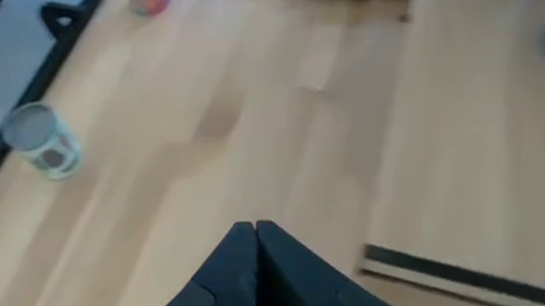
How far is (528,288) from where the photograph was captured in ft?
1.030

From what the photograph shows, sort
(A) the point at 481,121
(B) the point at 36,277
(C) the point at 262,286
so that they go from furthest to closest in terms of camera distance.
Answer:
(B) the point at 36,277 > (A) the point at 481,121 > (C) the point at 262,286

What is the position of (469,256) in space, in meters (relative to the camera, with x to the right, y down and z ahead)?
(0.141, 0.075, 0.358)

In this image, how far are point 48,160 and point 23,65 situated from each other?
1582 mm

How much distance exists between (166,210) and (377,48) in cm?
35.5

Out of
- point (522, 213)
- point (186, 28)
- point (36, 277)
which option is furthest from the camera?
point (186, 28)

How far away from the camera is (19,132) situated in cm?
51.9

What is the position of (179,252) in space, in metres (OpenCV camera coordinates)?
(-0.108, 0.114, 0.521)

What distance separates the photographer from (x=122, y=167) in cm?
58.0

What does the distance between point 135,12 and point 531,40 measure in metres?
0.533

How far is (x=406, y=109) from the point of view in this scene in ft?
1.395

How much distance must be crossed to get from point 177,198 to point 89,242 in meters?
0.117

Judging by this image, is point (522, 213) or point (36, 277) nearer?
point (522, 213)

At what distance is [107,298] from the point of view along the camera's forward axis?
1.633ft

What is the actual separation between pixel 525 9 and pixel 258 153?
1.007 ft

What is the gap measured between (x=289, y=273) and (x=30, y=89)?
2.195 feet

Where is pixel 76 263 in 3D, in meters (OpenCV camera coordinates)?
(-0.230, 0.130, 0.518)

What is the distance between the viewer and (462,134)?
1.344ft

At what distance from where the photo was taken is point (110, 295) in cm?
49.9

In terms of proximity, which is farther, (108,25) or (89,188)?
(108,25)

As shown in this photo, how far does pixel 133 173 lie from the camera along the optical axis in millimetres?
576

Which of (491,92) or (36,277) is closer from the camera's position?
(491,92)

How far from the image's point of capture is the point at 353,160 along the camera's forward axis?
569 millimetres
